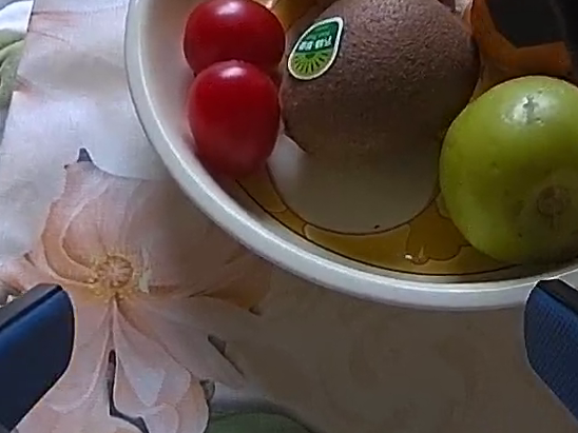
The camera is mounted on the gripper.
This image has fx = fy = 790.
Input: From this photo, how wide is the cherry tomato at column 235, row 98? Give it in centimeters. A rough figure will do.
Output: 3 centimeters.
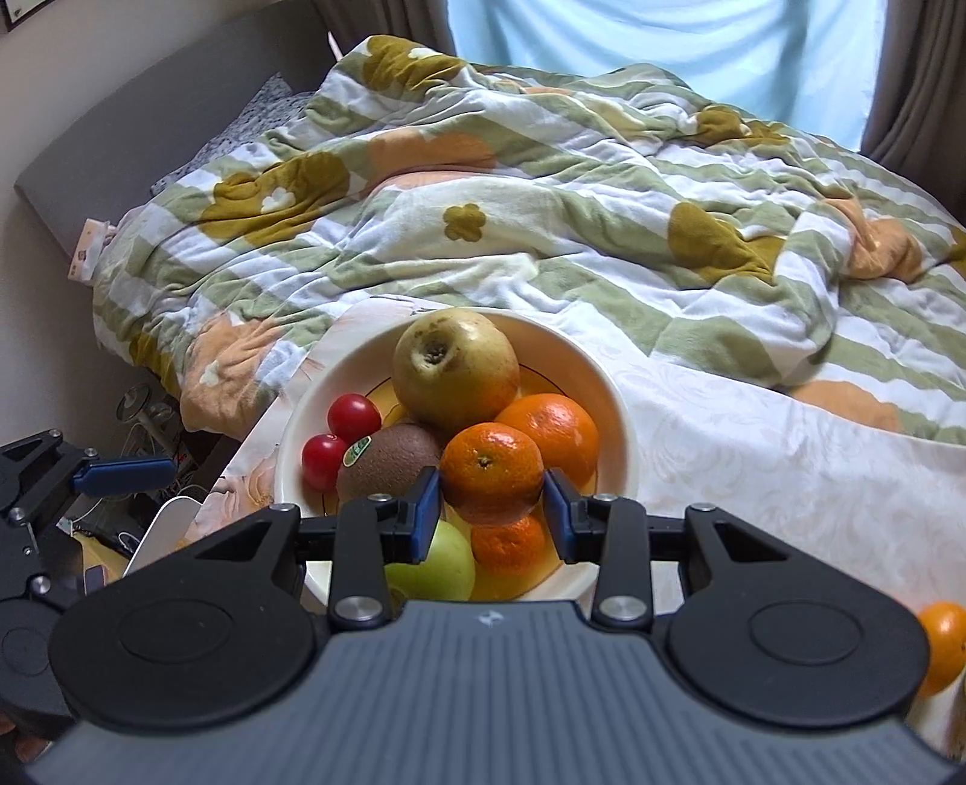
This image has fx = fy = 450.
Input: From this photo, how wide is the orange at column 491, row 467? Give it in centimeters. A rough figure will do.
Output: 3 centimeters.
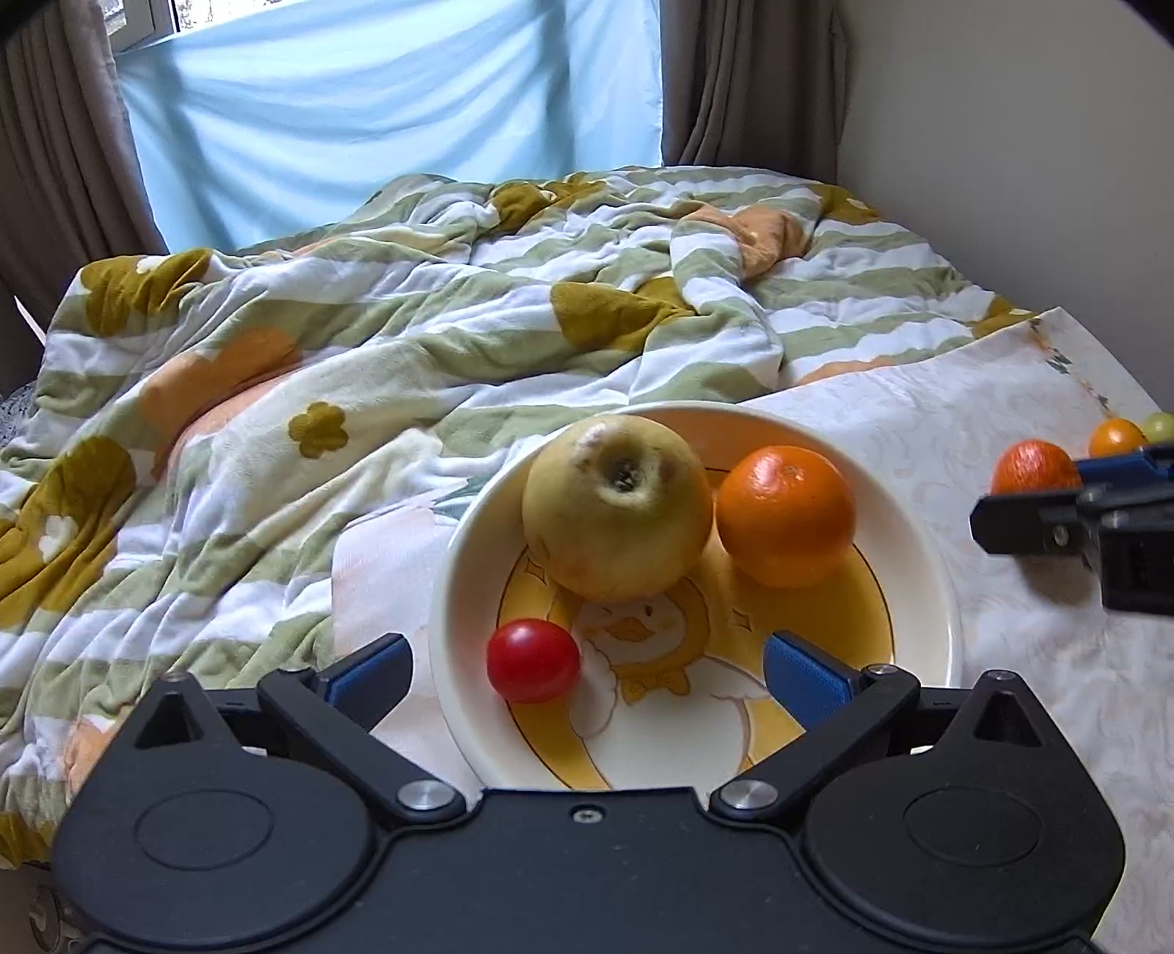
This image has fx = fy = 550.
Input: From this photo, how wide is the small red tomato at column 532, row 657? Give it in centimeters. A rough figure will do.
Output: 3 centimeters.
